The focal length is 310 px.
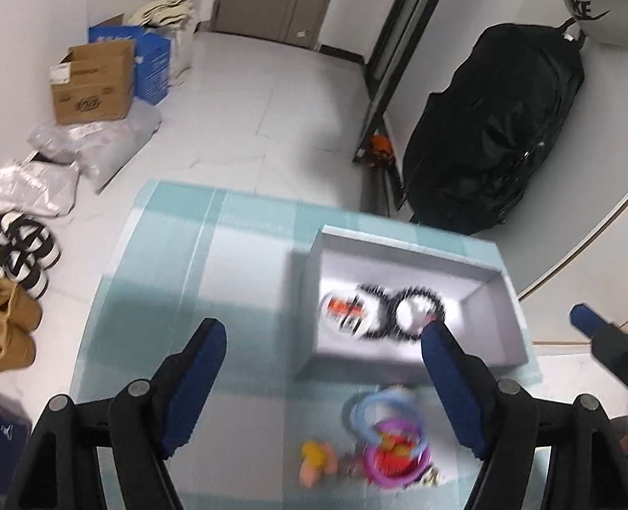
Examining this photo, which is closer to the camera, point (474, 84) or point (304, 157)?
point (474, 84)

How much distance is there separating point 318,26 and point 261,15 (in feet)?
1.458

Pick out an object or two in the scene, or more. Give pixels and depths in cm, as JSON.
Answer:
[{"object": "round white badge", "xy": [345, 309], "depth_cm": 24.8}, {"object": "black backpack", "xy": [488, 141], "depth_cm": 40.8}, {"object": "grey box", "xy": [483, 272], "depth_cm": 26.0}]

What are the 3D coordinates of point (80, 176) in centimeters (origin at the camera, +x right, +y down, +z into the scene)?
(-75.6, -24.5, 76.1)

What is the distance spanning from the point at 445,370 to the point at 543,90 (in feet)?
1.500

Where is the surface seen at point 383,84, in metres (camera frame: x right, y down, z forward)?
(0.261, -0.646, 1.024)

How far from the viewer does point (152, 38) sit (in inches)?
34.33

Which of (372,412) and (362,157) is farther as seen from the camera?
(362,157)

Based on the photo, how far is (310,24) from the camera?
1.849m

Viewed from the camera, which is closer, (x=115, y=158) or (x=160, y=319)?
(x=160, y=319)

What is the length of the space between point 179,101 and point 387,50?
4.367 ft

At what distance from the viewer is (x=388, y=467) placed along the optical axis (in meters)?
0.179

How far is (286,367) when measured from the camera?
22.0cm

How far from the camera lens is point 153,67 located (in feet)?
2.954

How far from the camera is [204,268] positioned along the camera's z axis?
249 millimetres

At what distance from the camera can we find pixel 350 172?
1.129 metres

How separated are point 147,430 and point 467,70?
630 mm

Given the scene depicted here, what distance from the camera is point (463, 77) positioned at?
449mm
